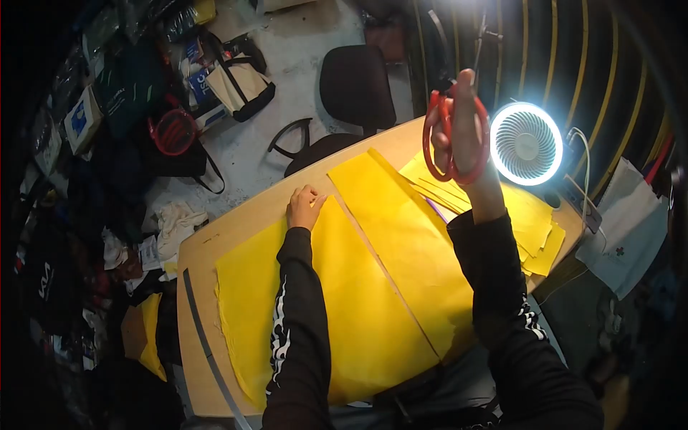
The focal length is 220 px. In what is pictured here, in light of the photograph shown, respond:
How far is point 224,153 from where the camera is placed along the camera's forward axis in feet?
3.552

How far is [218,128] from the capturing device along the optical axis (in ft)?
3.007

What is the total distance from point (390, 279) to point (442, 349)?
0.533 feet

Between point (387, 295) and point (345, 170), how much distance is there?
0.342 metres

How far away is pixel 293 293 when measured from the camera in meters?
0.361

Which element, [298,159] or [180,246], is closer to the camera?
[180,246]

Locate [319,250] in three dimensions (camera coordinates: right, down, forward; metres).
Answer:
(-0.061, 0.061, 0.454)

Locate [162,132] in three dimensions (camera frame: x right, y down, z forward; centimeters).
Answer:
(-84.3, -39.6, 66.1)

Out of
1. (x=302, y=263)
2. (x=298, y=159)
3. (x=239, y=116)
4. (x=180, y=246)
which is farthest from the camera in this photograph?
(x=298, y=159)

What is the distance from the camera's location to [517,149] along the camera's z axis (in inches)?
14.06

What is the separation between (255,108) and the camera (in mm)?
871

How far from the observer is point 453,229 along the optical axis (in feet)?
0.907

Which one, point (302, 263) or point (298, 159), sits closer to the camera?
point (302, 263)

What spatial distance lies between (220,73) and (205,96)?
13.5 centimetres

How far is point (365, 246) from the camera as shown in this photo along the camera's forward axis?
440 mm

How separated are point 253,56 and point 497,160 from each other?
1042 millimetres

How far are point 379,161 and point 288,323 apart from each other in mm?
441

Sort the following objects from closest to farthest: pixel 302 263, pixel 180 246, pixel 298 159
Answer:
pixel 302 263 < pixel 180 246 < pixel 298 159

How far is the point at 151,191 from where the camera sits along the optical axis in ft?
3.280

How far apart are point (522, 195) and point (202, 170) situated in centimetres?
140.6

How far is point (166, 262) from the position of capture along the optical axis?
1.059m

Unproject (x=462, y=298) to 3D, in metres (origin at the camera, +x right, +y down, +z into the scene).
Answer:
(0.200, 0.137, 0.333)
